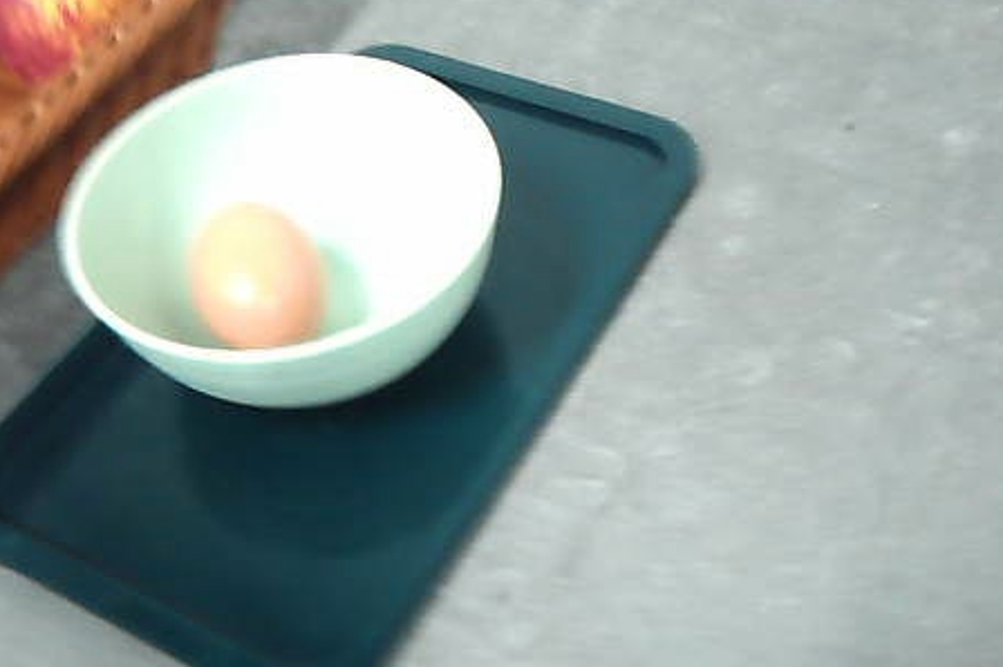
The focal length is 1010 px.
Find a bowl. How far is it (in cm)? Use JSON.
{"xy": [359, 146], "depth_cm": 34.3}
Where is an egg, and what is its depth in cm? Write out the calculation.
Pixel: (254, 269)
Edge pixels: (191, 275), (321, 275)
Apparent span = 321 - 191 = 130 px
Real span: about 4.0 cm
Distance from the camera = focal length * real span / apparent span = 1010 * 4.0 / 130 = 31.1 cm
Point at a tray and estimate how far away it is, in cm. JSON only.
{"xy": [269, 545], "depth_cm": 31.3}
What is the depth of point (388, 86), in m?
0.328
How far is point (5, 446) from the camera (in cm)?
33.8
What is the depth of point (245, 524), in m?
0.318
